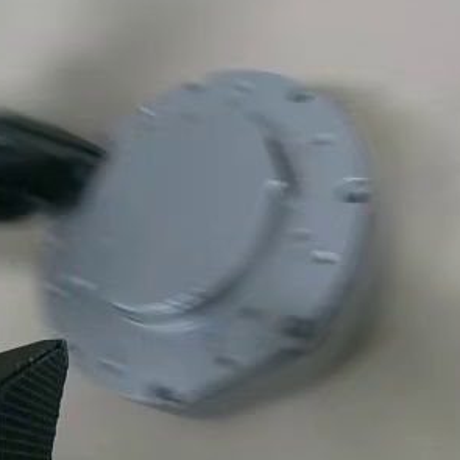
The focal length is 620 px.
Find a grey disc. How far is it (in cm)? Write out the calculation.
Location: (203, 262)
Endpoints: (50, 316), (365, 159)
Apparent size = √((365 − 50)² + (316 − 159)²) = 352 px
Physical size ≈ 9.0 cm
Distance = focal length × physical size ÷ apparent size = 620 × 9.0 ÷ 352 = 15.9 cm
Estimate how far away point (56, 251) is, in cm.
17.1
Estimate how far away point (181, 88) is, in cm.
17.2
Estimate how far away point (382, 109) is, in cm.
17.3
